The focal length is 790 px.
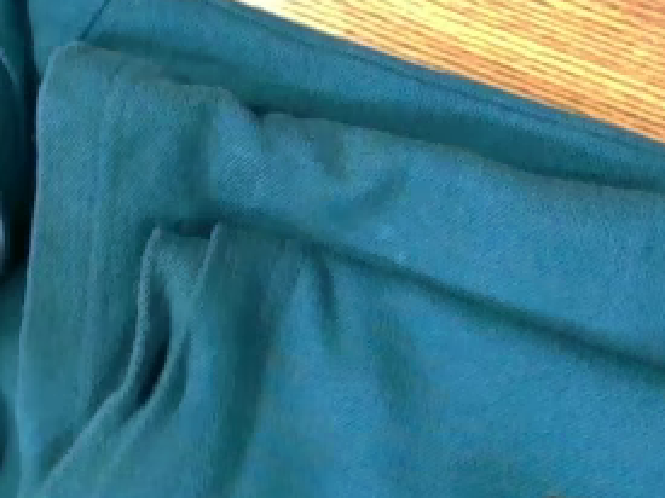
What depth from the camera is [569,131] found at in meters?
0.193

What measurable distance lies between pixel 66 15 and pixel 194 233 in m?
0.067

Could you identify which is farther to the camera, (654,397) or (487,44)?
(487,44)

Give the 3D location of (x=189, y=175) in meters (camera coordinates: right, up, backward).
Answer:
(-0.035, 0.018, -0.188)

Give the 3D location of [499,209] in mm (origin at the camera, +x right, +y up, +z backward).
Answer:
(37, 9, -184)

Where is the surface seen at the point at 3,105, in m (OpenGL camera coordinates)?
(-0.084, 0.037, -0.194)

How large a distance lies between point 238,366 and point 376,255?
0.043 metres

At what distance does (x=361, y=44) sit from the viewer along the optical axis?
0.202 meters

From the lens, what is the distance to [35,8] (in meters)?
0.201

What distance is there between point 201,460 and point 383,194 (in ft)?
0.254

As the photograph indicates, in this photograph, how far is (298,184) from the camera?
0.613ft

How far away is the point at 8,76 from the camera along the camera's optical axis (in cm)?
19.6

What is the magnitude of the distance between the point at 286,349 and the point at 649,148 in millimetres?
97

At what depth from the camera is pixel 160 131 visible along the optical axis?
0.605ft

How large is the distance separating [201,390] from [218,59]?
0.083 metres

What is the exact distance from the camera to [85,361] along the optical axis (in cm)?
19.7

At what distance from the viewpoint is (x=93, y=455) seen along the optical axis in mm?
193

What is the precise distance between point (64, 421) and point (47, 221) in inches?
2.09

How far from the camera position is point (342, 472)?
0.624ft
